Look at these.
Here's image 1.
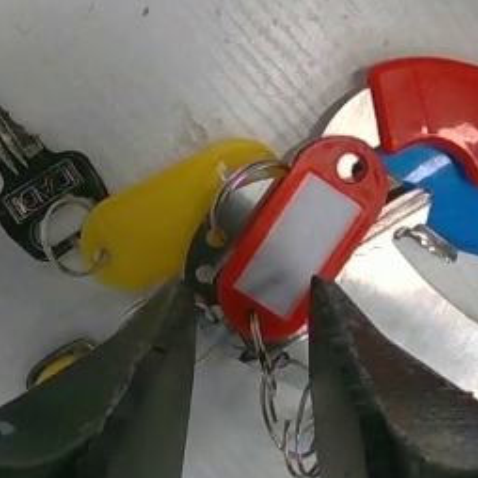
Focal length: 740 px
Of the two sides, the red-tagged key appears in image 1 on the right.
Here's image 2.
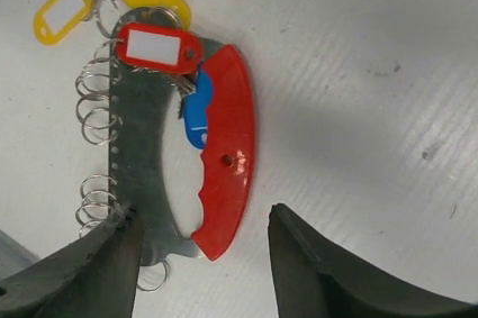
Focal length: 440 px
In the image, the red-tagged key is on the left.
